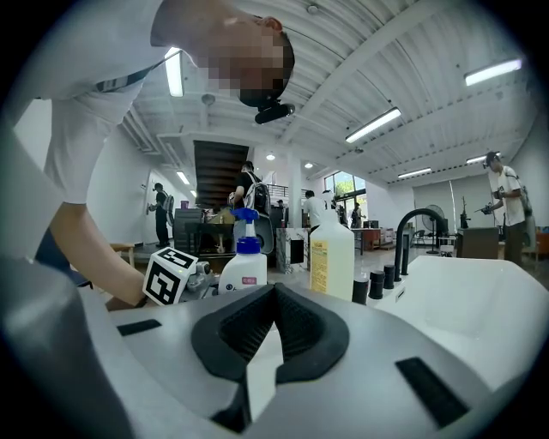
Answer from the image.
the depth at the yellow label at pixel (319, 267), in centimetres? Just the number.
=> 25.8
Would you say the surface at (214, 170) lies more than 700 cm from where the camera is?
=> no
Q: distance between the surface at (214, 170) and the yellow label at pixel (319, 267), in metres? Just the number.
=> 3.573
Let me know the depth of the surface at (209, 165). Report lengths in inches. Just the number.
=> 113.9
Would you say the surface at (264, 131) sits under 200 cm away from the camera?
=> no
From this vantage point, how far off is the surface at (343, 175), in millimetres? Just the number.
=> 5463
